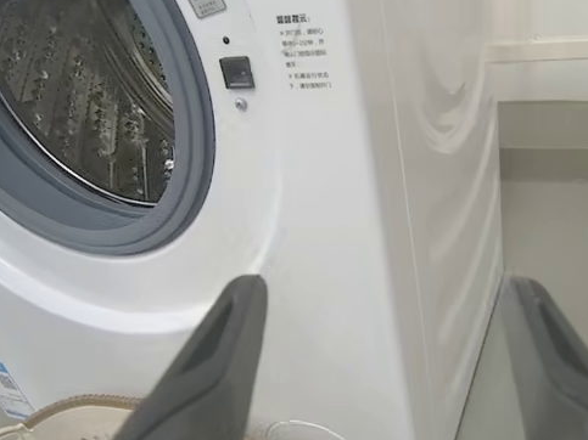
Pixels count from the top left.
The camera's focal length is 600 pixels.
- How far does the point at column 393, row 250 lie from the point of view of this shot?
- 41 cm.
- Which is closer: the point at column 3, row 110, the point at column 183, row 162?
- Going with the point at column 183, row 162.
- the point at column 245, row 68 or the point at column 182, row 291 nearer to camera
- The closer one is the point at column 245, row 68.
